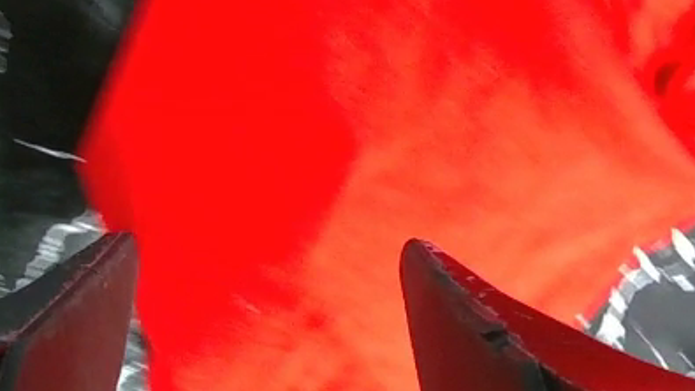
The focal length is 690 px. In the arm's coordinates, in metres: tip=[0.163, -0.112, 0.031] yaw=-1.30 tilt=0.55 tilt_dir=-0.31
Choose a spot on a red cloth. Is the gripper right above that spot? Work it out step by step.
Red cloth: at (495, 2)
Spot straight below the gripper: (242, 220)
Offset right in the image ≈ 0.060 m
Offset up in the image ≈ 0.050 m
Image right, in the arm's axes = (cos(yaw), sin(yaw)) = (cos(-1.30), sin(-1.30)) = (0.267, -0.964)
Image up, in the arm's axes = (-sin(yaw), cos(yaw)) = (0.964, 0.267)
Move = offset right * image right + offset up * image up = 0.060 * (0.267, -0.964) + 0.050 * (0.964, 0.267) = (0.064, -0.044) m
Goal = tip + move = (0.163, -0.112) + (0.064, -0.044) = (0.227, -0.156) m
Distance to move = sqrt(0.064^2 + (-0.044)^2) = 0.078 m
Lined up (within 0.02 m)? 0.078 >= 0.02, so no
